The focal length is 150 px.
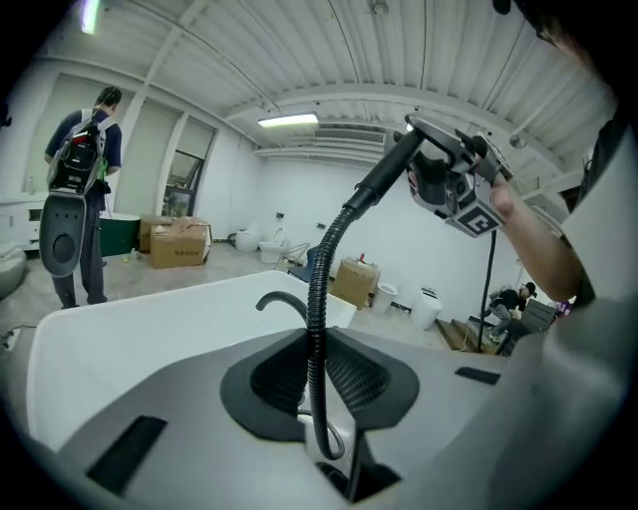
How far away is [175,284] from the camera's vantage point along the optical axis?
138.3 centimetres

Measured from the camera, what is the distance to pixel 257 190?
12.650 feet

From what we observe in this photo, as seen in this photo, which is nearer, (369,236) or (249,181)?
(369,236)

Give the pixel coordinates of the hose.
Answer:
(316, 329)

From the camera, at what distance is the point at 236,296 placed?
911mm

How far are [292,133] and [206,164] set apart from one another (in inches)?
77.92

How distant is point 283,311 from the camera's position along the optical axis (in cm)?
115.4

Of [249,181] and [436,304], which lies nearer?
[436,304]

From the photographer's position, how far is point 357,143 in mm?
2227

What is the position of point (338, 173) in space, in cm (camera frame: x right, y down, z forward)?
(53.6, -180.1, 299.1)

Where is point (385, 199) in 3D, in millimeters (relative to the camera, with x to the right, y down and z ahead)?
(1405, -1123, 2685)

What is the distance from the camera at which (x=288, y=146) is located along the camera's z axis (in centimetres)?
297.1

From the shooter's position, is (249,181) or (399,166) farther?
(249,181)

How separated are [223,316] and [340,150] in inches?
119.62

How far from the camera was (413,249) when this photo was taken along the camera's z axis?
100.57 inches

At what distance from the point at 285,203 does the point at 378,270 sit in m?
2.614

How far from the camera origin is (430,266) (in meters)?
2.436

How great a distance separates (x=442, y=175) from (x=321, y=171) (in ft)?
11.405
